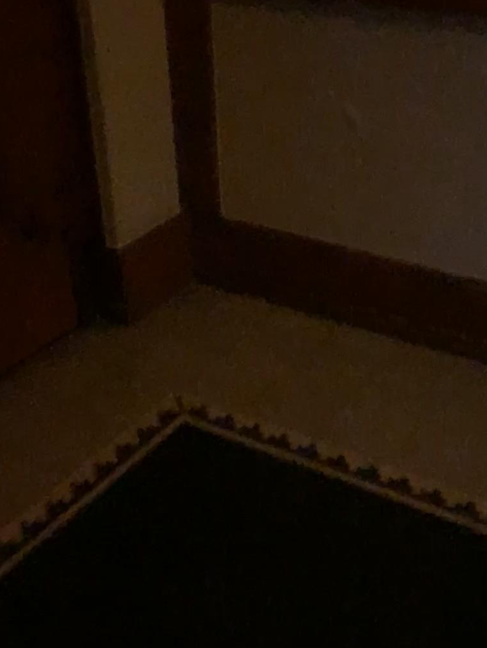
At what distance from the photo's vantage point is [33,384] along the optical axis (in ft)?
8.83

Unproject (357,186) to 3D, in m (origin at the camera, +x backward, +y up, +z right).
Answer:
(-2.73, 0.36, 0.30)

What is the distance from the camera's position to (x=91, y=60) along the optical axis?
2.59 m

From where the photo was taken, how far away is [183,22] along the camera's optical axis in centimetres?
278

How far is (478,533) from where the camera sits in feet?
6.95

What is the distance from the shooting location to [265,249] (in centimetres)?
297

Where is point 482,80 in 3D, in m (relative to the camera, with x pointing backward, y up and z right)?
(-2.40, 0.57, 0.56)

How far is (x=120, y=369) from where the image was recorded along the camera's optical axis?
274 cm

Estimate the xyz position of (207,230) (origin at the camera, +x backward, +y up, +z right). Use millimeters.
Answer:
(-3048, 279, -106)

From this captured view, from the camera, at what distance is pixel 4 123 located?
2.48 metres

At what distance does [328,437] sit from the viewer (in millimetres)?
2444

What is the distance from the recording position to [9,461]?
2.39m

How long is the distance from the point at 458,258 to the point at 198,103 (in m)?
0.85

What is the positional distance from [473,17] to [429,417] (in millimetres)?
937
